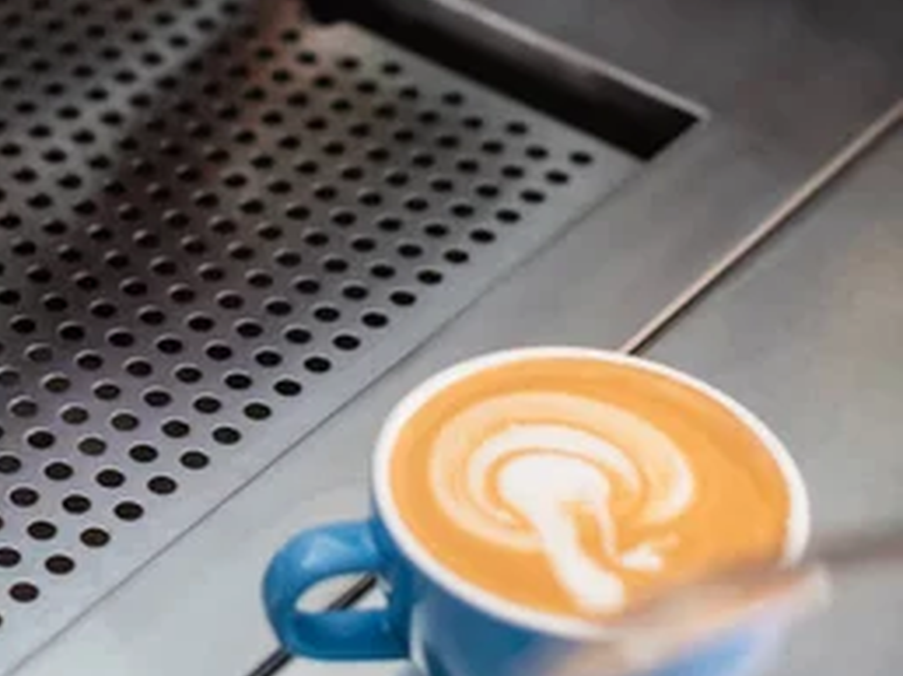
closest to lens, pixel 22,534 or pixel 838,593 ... Pixel 838,593
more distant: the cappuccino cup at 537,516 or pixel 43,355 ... Pixel 43,355
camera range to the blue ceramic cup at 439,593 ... 33.6 inches
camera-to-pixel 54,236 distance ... 43.0 inches
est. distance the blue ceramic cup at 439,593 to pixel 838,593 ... 3.9 inches
